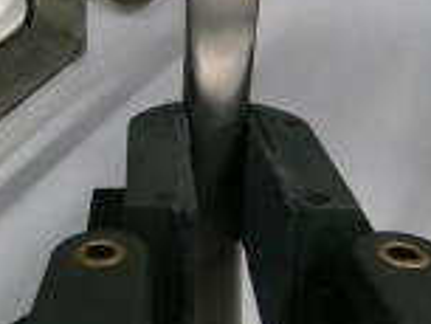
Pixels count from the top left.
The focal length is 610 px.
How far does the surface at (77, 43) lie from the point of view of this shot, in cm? I'd say 23.8 centimetres.
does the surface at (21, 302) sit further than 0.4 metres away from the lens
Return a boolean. false
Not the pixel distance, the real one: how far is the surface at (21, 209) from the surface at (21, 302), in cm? Just about 3.2 centimetres.
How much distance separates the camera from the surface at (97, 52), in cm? Depth: 24.8 centimetres.
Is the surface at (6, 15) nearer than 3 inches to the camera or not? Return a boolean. false
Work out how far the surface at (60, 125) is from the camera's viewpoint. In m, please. The depth is 0.220 metres.
